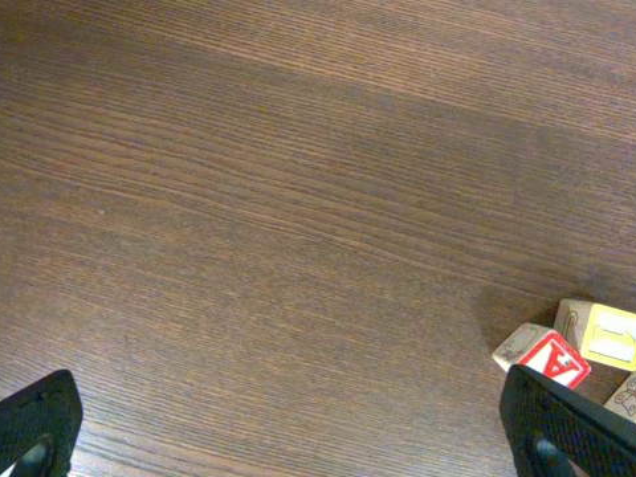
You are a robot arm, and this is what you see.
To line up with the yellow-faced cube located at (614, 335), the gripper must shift right.
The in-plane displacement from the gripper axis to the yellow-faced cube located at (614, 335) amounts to 17.1 cm to the right and 7.4 cm down.
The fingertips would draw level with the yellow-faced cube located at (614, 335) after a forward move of 11.1 cm.
